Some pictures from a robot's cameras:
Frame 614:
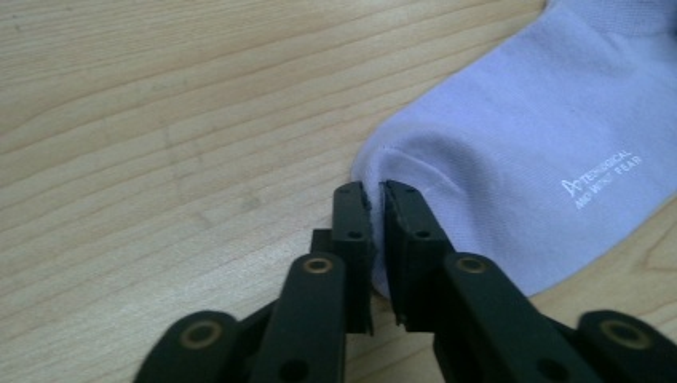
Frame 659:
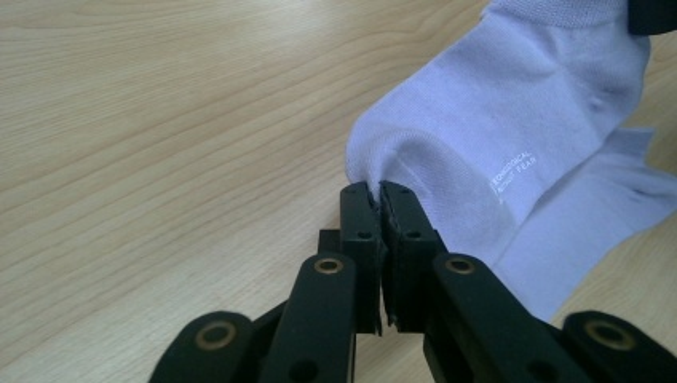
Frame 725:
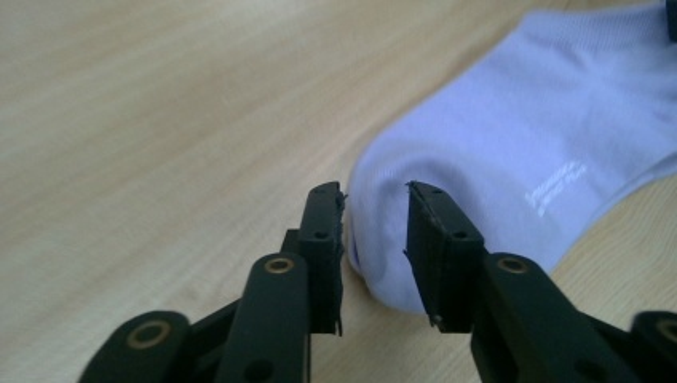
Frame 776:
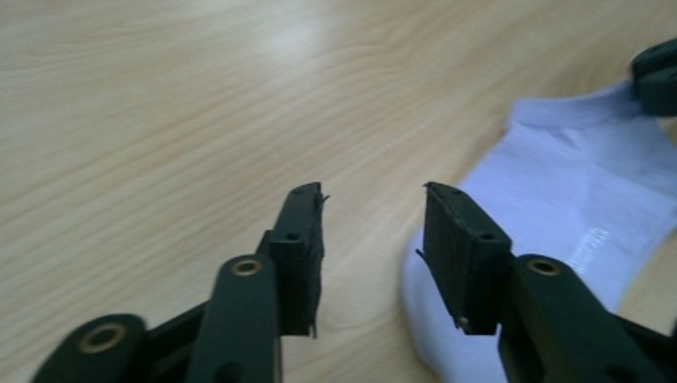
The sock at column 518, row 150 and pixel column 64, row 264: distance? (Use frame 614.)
14.1 centimetres

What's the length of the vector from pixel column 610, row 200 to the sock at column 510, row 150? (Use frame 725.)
5.2 centimetres

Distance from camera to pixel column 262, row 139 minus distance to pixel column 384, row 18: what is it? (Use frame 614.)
-2.3 centimetres

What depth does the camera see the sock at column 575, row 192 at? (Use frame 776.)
17.9 centimetres

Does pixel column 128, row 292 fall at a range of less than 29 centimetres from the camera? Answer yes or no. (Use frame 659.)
yes

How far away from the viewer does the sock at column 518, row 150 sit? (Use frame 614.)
10.5 centimetres

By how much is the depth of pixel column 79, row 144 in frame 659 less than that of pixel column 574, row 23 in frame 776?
9.5 centimetres

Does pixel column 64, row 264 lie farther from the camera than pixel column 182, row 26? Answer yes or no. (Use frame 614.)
no

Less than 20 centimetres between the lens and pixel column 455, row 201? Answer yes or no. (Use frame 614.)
yes

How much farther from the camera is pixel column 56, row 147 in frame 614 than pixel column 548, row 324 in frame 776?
5.9 centimetres

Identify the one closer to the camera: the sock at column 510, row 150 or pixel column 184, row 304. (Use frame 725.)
pixel column 184, row 304

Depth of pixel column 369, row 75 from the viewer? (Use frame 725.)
15.7 centimetres

